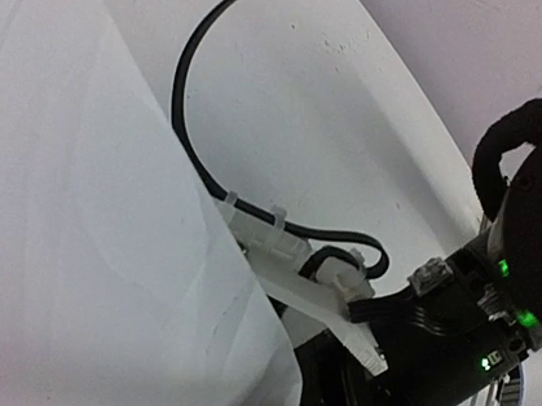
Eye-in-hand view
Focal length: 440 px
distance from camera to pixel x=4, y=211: 0.141 m
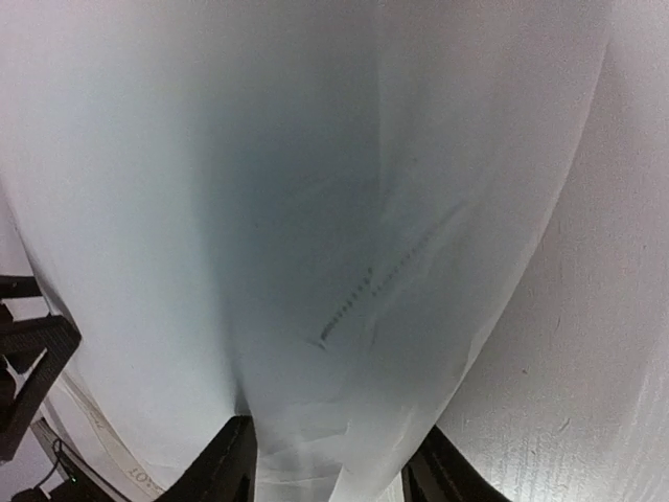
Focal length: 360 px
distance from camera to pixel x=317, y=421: 0.103 m
